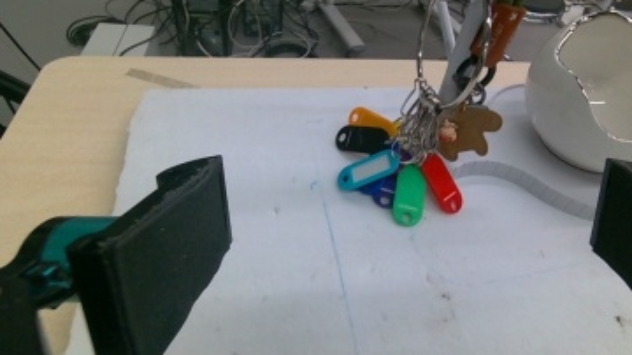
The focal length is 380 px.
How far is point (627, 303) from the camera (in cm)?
25.4
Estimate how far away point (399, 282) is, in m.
0.237
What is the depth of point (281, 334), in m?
0.203
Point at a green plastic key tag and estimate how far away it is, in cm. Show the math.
Position in the image: (409, 199)
Endpoints: (405, 225), (415, 165)
Apparent size = sqrt((415 - 405)^2 + (225 - 165)^2) = 61 px
Physical size ≈ 4.5 cm
Depth = focal length * physical size / apparent size = 380 * 4.5 / 61 = 28.0 cm
